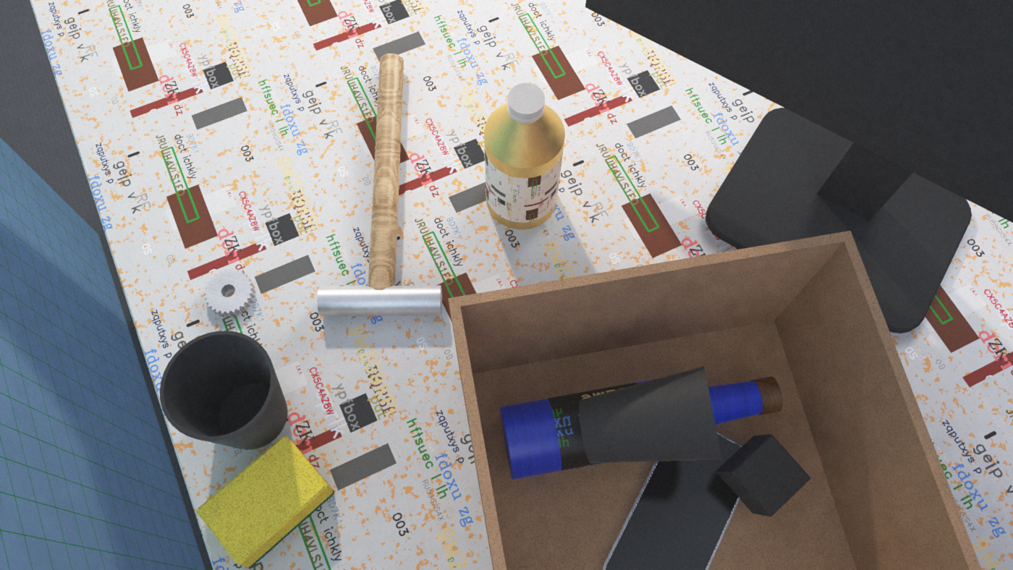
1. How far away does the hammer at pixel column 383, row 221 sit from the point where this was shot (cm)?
76.8
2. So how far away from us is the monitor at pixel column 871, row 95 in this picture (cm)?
65.0
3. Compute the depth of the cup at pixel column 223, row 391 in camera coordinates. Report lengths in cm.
71.6
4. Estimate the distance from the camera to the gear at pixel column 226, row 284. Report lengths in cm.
75.8
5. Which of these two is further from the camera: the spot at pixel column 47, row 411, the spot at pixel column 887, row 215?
spot at pixel column 47, row 411
